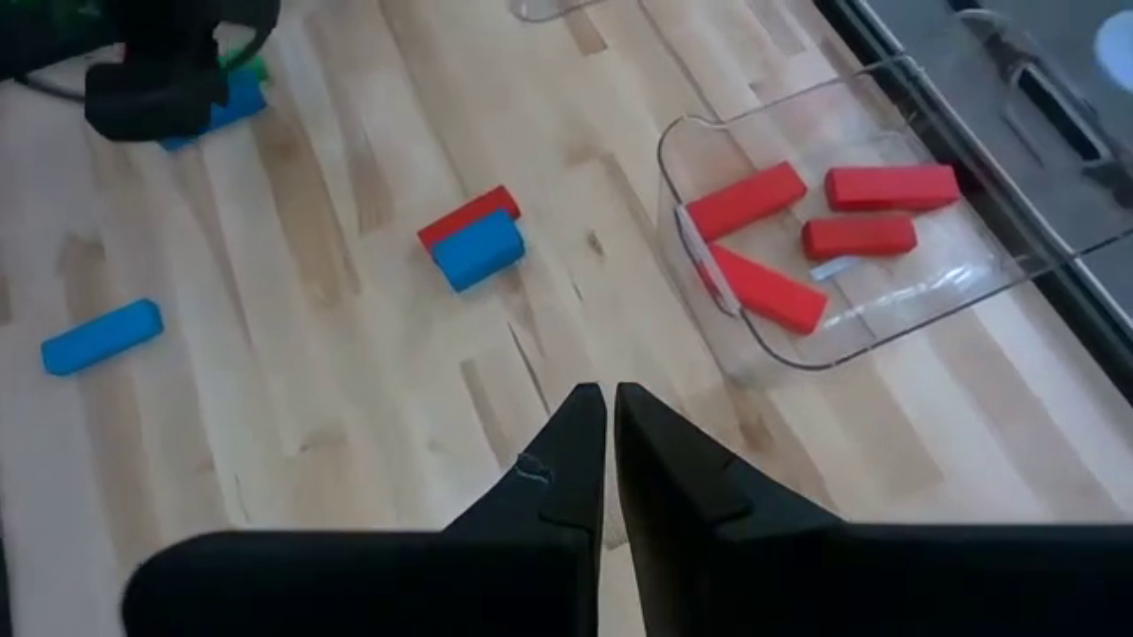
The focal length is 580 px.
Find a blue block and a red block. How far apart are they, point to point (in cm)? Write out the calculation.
Blue block: at (124, 328), depth ≈ 40.8 cm
Red block: at (756, 197), depth ≈ 42.3 cm
Gap in the image plane ≈ 46.6 cm
Depth gap = 42.3 − 40.8 = 1.5 cm
Distance = √(gap in the image plane² + depth gap²) = √(46.6² + 1.5²) = 46.6 cm
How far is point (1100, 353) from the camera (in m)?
0.390
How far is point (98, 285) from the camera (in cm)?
43.6
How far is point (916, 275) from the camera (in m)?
0.419
